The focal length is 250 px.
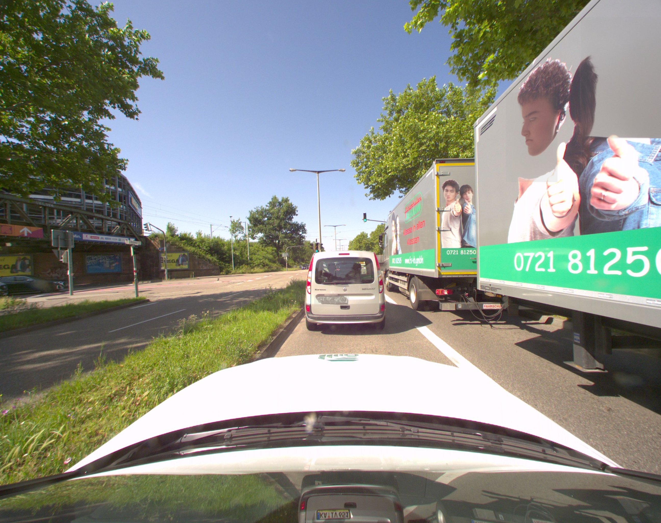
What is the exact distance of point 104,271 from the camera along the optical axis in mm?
34228

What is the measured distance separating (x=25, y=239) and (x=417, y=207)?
118 ft

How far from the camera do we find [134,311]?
32.6 feet

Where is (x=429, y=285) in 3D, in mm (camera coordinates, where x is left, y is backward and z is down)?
(-2717, -7096, 729)

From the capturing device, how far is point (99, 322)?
26.6 feet

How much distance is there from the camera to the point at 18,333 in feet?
23.2

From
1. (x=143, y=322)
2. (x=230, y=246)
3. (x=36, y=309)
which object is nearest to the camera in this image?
(x=143, y=322)

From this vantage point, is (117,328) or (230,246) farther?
(230,246)

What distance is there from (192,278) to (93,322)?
27219 mm

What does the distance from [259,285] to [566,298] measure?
57.8 ft

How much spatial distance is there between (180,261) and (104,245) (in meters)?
9.22

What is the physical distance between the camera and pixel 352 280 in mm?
5089

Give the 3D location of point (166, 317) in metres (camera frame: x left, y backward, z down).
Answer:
(5.54, -8.15, 1.86)

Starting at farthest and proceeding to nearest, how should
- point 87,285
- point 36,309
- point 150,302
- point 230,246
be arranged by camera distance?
1. point 230,246
2. point 87,285
3. point 150,302
4. point 36,309

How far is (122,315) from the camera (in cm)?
934

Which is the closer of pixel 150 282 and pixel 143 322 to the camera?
pixel 143 322

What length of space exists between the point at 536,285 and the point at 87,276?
47.1 meters

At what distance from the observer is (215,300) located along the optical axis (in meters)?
11.6

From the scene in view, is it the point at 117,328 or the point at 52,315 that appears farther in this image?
the point at 52,315

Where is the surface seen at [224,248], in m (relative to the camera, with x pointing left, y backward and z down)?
(20.25, -45.38, -2.12)

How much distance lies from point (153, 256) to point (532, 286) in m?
45.5

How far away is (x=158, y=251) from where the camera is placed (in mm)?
37728

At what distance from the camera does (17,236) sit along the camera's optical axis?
22.8 m
